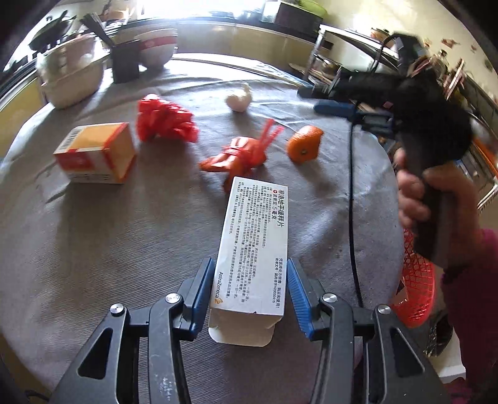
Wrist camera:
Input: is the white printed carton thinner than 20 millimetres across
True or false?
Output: False.
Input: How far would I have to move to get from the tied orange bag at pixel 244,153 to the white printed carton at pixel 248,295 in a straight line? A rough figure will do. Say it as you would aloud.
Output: One hundred thirty-one millimetres.
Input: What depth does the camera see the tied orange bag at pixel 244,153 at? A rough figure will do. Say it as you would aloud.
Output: One hundred seventy-nine millimetres.
